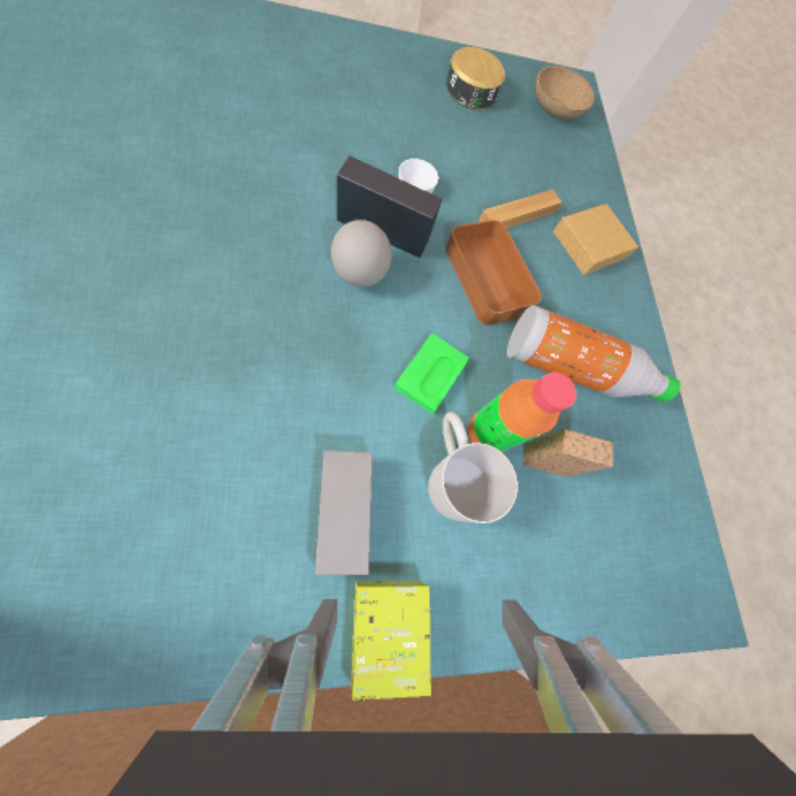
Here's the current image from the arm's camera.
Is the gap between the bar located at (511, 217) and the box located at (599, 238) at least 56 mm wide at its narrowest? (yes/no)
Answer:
no
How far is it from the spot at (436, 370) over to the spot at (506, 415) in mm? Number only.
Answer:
114
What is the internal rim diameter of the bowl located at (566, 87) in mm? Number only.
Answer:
94
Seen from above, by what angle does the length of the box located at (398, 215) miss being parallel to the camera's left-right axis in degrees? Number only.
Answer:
21
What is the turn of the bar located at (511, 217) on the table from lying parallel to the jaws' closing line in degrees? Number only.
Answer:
28
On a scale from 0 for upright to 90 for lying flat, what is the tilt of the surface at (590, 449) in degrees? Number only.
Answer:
89
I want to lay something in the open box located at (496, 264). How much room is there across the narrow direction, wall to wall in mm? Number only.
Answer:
74
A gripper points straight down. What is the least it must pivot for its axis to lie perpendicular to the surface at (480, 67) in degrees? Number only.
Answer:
0
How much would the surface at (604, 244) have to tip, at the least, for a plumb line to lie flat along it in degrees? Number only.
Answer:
90
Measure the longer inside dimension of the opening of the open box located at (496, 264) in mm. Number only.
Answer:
124
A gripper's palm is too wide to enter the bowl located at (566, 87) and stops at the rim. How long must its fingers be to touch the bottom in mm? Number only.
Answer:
27
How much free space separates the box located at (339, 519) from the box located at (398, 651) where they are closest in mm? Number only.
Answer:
9
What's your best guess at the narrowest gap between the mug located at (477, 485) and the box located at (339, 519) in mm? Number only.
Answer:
60
